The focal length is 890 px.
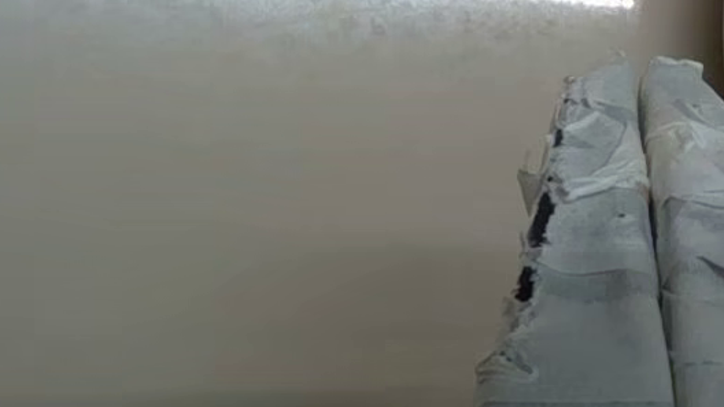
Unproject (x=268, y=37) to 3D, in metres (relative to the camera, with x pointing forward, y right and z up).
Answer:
(0.216, -0.020, 0.040)

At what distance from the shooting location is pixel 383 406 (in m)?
0.22

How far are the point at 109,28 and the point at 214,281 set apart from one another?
6.2 centimetres

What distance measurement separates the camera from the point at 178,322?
0.22 m

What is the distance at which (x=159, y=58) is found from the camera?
0.703 feet

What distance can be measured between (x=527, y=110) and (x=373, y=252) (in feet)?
0.17

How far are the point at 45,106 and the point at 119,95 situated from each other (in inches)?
0.59

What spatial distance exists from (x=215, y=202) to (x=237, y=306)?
0.03 meters

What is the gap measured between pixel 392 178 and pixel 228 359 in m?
0.06

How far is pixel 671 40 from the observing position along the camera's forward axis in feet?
0.74

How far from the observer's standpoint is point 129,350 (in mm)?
217

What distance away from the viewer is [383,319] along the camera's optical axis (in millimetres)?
223

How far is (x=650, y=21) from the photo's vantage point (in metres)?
0.23

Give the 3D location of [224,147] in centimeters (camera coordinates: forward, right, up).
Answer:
(21.7, -3.0, 1.4)

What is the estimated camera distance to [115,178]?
0.21 m

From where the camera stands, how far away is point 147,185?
21.6 cm

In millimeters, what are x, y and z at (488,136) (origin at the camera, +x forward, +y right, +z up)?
(222, 33, 17)

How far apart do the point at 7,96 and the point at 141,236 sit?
0.04 metres
